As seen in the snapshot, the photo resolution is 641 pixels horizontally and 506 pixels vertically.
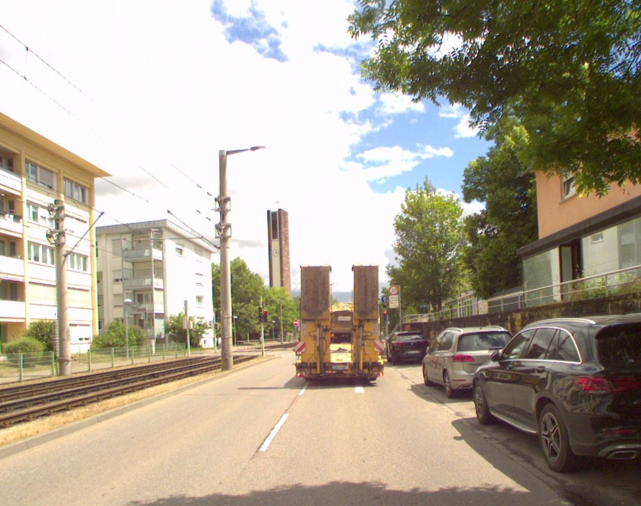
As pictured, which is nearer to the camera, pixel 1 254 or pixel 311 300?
pixel 311 300

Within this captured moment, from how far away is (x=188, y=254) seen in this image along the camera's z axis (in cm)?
5990

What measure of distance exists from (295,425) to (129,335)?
31277mm

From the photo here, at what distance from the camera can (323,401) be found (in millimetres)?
10956

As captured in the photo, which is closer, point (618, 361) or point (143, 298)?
point (618, 361)

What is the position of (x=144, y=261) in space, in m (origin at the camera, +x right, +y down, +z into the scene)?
(-19.08, 1.24, 55.81)

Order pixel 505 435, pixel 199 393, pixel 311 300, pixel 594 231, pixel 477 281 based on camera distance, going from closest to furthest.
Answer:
pixel 505 435
pixel 199 393
pixel 311 300
pixel 594 231
pixel 477 281

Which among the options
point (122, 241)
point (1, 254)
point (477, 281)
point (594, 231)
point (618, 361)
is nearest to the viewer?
point (618, 361)

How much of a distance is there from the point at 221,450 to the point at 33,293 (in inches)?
1262

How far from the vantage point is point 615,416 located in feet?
14.2

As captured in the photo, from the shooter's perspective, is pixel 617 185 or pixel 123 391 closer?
pixel 617 185

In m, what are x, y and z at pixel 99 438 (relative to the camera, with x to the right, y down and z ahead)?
(-3.34, 2.77, 7.37)

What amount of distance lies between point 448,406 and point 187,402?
19.0ft

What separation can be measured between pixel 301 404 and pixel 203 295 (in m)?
53.7

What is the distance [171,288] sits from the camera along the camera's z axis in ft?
182

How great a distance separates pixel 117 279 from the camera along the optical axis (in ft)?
188

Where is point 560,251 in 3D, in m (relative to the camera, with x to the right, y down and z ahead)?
(8.69, 0.03, 18.20)

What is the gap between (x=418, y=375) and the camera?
17.0 m

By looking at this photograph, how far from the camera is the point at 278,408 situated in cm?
1006

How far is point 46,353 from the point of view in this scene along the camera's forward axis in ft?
88.3

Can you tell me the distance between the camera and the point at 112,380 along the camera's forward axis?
806 inches

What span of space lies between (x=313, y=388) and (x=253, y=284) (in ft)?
204

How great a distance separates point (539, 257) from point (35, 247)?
33.2 metres
